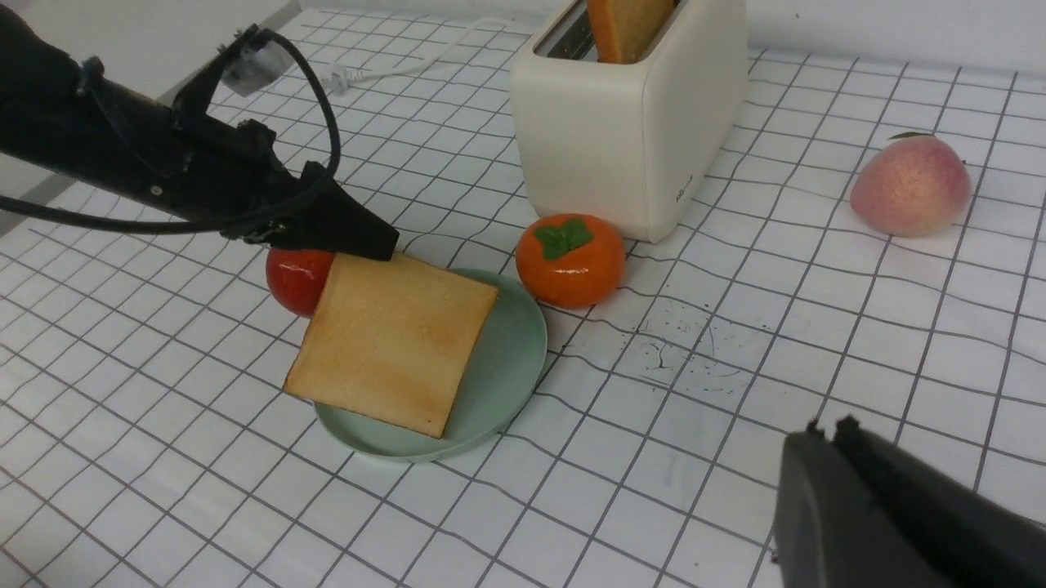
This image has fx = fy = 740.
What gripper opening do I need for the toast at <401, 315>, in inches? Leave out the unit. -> 4.3
